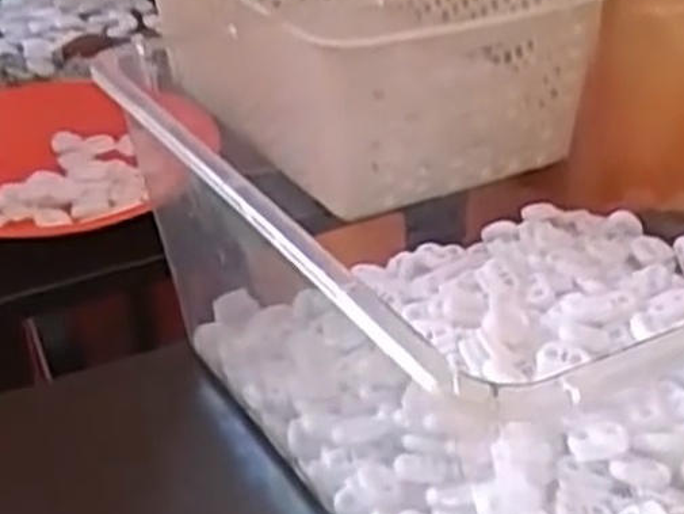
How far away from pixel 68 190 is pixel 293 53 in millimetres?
152

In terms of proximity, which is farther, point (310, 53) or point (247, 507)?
point (310, 53)

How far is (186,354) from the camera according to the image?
50.1 cm

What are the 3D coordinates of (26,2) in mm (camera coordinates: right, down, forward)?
(-268, -214, 933)

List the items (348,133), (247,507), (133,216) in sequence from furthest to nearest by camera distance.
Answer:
(348,133) > (133,216) > (247,507)

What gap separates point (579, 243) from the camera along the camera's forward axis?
56.4 centimetres

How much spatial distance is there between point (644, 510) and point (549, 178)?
382mm

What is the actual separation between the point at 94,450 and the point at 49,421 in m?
0.03

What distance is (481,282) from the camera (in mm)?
497

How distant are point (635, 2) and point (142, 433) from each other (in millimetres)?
386

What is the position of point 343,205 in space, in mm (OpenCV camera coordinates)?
(1, -30, 650)

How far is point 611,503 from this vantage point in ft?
1.23

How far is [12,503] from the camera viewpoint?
1.467 ft

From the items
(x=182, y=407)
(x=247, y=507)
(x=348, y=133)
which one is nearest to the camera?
(x=247, y=507)

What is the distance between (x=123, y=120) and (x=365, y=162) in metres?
0.16

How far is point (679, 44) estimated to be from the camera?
0.67 meters

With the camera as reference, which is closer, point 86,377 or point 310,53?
point 86,377

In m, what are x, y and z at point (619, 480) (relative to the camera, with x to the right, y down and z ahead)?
(0.103, 0.082, 0.382)

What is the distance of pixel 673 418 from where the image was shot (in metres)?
0.40

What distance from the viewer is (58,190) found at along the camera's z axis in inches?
24.52

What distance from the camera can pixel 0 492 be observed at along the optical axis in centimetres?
45.1

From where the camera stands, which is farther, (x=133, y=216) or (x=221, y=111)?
(x=221, y=111)

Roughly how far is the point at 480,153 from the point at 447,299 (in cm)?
19.2
